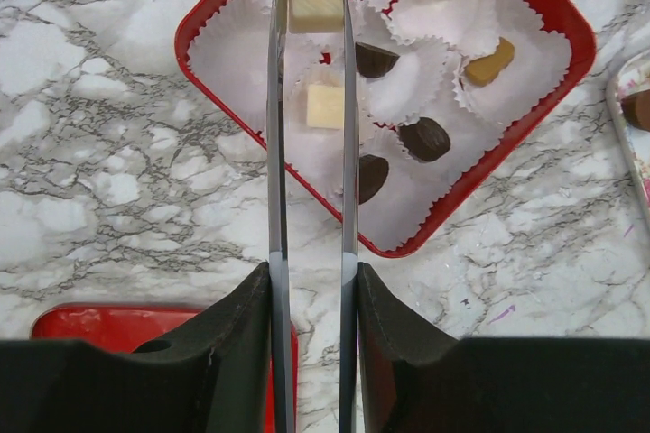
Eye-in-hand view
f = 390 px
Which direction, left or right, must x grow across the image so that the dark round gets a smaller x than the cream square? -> left
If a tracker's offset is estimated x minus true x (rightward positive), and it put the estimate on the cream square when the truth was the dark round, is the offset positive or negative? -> negative
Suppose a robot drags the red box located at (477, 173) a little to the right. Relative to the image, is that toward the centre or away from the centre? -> away from the centre
